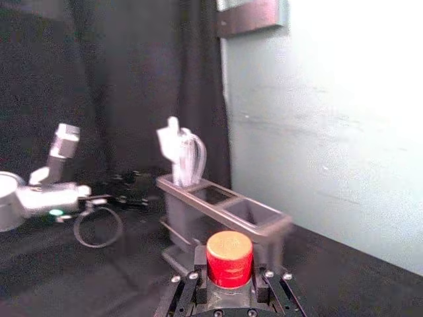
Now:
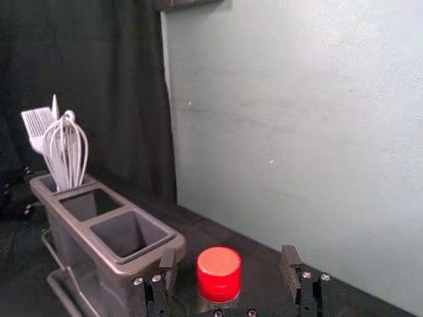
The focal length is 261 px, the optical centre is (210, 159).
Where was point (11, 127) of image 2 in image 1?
[103, 139]
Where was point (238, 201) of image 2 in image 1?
[292, 204]
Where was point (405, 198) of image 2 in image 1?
out of view
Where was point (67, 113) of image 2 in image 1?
[183, 130]
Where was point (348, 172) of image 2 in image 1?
[402, 177]
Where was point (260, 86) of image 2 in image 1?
[315, 101]
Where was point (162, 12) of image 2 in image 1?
[223, 38]
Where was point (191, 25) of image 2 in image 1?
[250, 48]
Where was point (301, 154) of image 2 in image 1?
[355, 162]
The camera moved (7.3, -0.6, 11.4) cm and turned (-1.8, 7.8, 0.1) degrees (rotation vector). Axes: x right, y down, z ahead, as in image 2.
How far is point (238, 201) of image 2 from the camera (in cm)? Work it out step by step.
Match in image 1: (292, 204)
Lens distortion: small
Corrected for the turn = (292, 204) rotated by (1.8, -7.8, -0.1) degrees = (254, 194)
Disparity in x = 254 - 238 = 16 px
Pixels from centre = 254 - 210 = 44 px
Depth = (focal length * move right - pixels from centre * move ahead) / disparity = (261 * 7.3 - 44 * 11.4) / 16 = (1905.3 - 501.6) / 16 = 1403.7 / 16 = 87.7 cm
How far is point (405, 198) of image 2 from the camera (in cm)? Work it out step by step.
Match in image 1: out of view, so can't triangulate
Depth: about 55.4 cm
